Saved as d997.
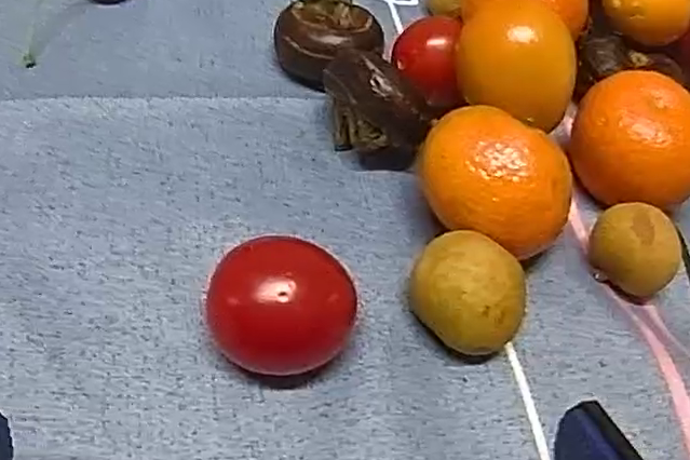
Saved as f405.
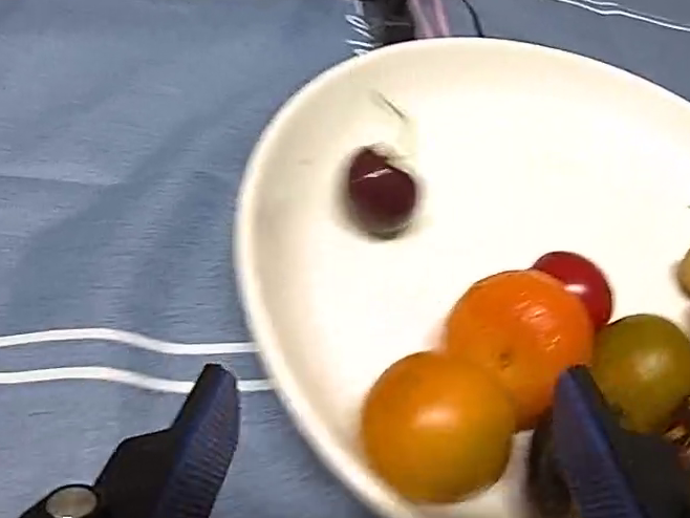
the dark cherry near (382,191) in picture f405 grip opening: 2.9 centimeters.
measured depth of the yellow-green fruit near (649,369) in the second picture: 16.8 centimeters.
